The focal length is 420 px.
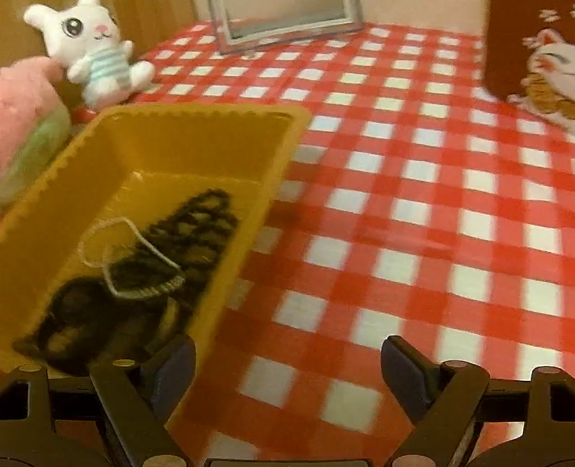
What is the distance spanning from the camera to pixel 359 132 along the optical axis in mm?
404

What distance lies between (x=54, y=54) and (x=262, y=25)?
290 mm

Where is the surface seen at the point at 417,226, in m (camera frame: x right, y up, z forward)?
(0.098, 0.005, 0.310)

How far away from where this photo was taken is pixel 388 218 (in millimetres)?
319

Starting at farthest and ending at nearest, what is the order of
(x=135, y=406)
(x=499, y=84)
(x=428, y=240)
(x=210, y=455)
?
(x=499, y=84), (x=428, y=240), (x=210, y=455), (x=135, y=406)

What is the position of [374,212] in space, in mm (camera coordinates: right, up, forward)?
(68, 16, 326)

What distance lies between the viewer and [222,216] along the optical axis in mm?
330

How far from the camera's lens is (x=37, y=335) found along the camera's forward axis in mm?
240

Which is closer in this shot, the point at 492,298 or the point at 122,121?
the point at 492,298

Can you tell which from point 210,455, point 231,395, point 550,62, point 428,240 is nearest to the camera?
point 210,455

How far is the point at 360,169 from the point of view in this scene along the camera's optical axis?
0.364 meters

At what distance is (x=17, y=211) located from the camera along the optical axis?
28.5 cm

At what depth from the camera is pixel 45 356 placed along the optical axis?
0.228 m

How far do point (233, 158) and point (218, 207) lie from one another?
5.1 cm

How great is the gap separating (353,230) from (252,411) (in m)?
0.153

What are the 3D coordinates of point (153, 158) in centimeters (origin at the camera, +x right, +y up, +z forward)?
(-12.7, 7.2, 38.3)

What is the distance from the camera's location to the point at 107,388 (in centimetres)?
7.8

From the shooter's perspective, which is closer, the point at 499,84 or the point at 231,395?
the point at 231,395

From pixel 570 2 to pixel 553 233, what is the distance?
22.8 cm

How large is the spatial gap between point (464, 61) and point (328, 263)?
1.236 feet

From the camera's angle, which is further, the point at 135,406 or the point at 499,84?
the point at 499,84

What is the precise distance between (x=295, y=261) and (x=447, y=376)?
0.709 ft

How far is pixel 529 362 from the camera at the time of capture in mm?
219
